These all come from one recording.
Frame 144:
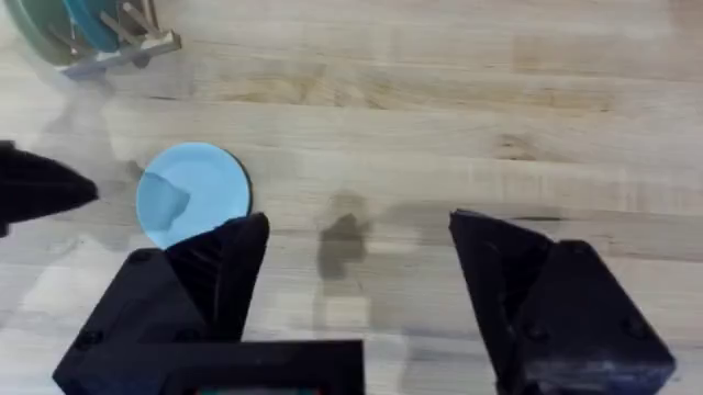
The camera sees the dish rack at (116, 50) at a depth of 15 in.
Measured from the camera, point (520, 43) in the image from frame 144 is 16 in away.
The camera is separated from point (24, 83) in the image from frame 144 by 17 in.
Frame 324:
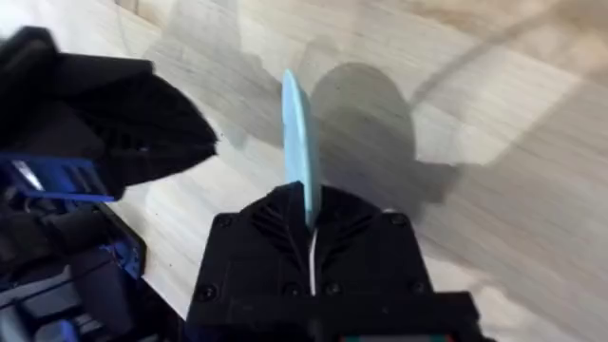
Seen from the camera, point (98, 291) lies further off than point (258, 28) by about 48 in.
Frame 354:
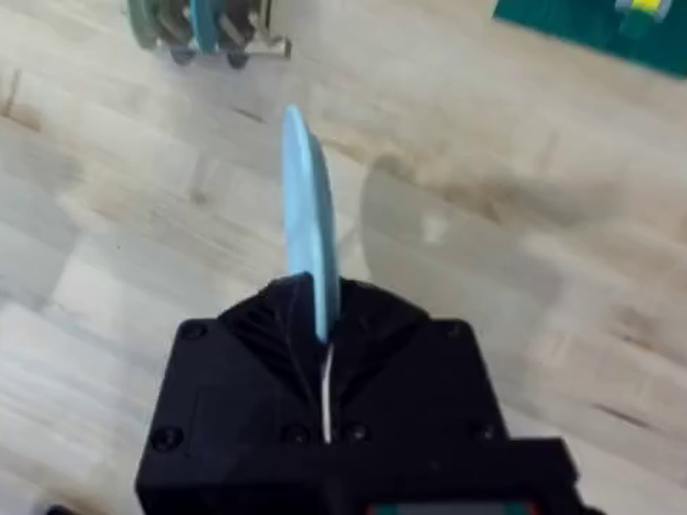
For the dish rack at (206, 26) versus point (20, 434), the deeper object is point (20, 434).
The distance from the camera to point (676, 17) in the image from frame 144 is 16 in.
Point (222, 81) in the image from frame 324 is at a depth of 13 in.
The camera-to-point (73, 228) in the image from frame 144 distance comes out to 16 in.
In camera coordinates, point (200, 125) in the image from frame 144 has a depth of 17 in.
